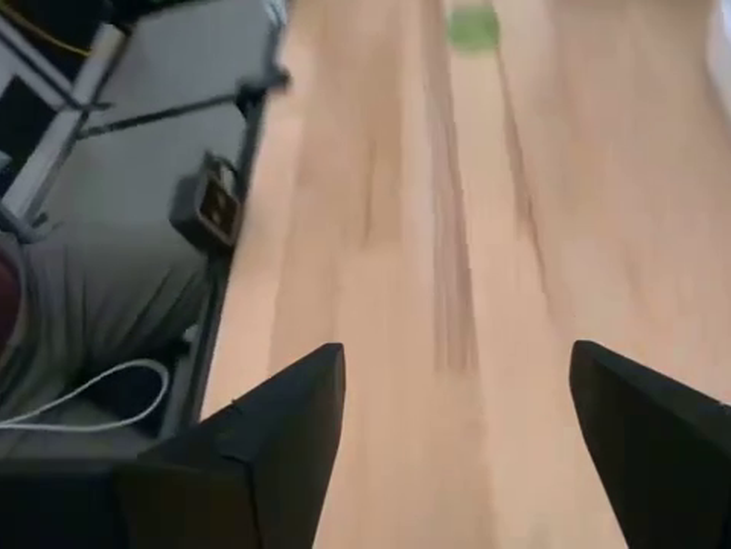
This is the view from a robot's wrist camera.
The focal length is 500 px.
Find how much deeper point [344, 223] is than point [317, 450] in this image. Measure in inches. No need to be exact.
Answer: From the viewpoint, point [344, 223] is farther than point [317, 450] by approximately 12 inches.
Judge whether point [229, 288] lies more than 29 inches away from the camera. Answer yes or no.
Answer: No
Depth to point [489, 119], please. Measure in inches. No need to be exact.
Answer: The distance from the camera to point [489, 119] is 15 inches.
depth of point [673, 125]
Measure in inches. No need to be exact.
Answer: Along the camera's viewing axis, point [673, 125] is 13 inches out.
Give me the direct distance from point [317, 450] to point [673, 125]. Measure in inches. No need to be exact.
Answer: The straight-line distance between point [317, 450] and point [673, 125] is 14 inches.
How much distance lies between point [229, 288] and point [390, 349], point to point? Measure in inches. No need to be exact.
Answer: The direct distance between point [229, 288] and point [390, 349] works out to 6 inches.
